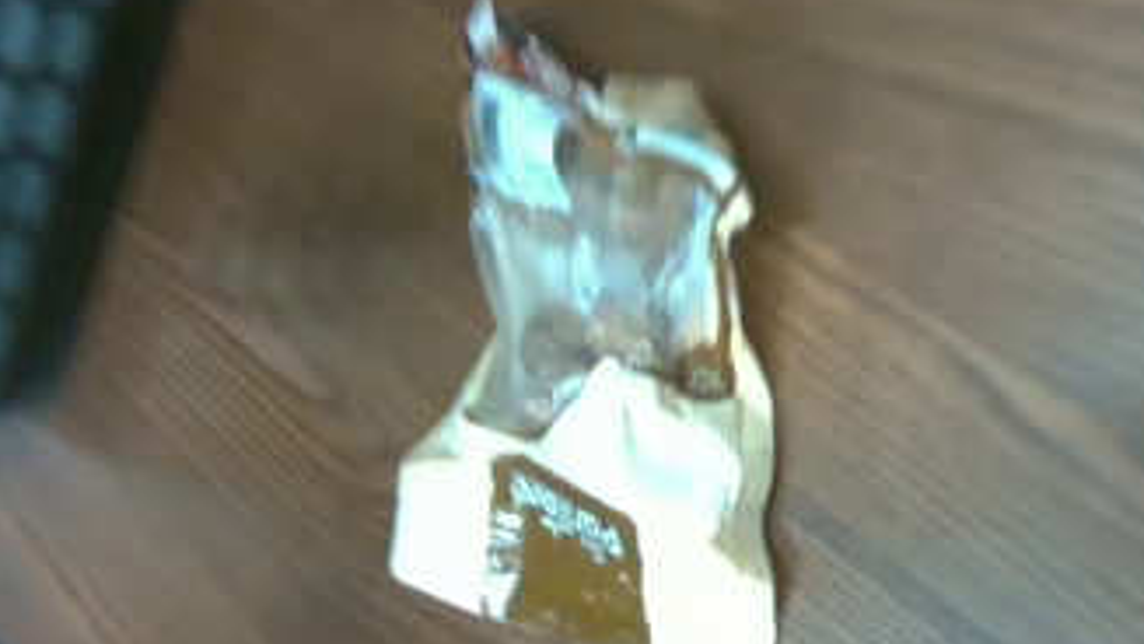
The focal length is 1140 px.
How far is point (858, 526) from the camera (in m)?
0.362
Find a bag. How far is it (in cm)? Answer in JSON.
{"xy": [592, 442], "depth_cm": 36.7}
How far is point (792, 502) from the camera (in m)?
0.373
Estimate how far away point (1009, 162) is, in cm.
33.7
